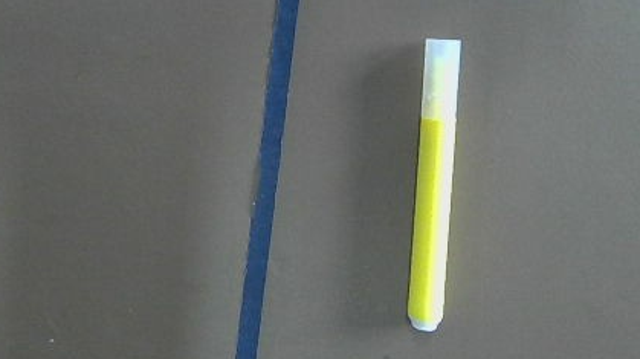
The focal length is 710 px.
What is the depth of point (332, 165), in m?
0.325
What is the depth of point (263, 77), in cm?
32.2
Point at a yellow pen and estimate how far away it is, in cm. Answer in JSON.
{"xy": [442, 54], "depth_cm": 31.4}
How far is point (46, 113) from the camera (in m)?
0.326
